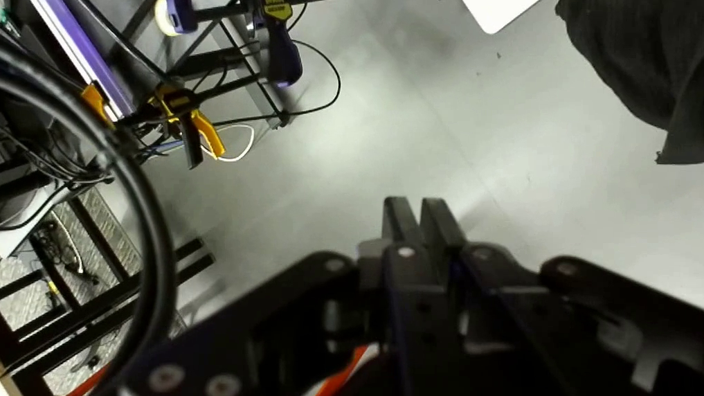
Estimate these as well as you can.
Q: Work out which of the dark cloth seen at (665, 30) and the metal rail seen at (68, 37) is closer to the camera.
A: the dark cloth
